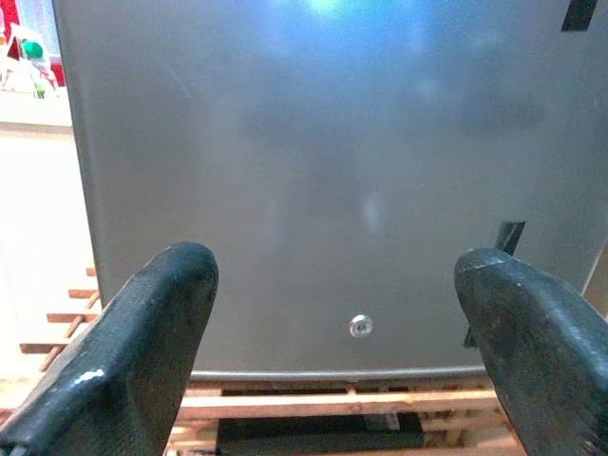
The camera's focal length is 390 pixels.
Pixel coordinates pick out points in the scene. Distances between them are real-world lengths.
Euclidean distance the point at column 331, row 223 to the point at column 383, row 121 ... 78mm
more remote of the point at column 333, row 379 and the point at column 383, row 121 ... the point at column 333, row 379
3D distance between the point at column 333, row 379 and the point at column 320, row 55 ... 259mm
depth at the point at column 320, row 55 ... 230mm
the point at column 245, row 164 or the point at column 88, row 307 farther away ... the point at column 88, row 307
